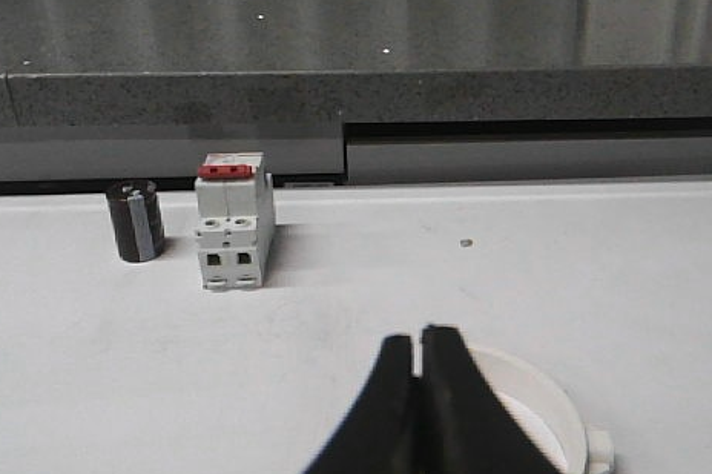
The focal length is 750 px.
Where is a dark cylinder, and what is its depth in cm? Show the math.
Position in the image: (134, 207)
Endpoints: (129, 180), (142, 261)
Apparent size = sqrt((142 - 129)**2 + (261 - 180)**2) = 82 px
Physical size ~ 5.3 cm
Depth = focal length * physical size / apparent size = 750 * 5.3 / 82 = 48.5 cm
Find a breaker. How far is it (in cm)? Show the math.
Position in the image: (237, 207)
Endpoints: (234, 154), (234, 287)
Apparent size = 287 - 154 = 133 px
Physical size ~ 8.2 cm
Depth = focal length * physical size / apparent size = 750 * 8.2 / 133 = 46.2 cm
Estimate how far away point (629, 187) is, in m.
0.582
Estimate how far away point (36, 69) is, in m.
0.544
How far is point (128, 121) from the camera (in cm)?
55.0
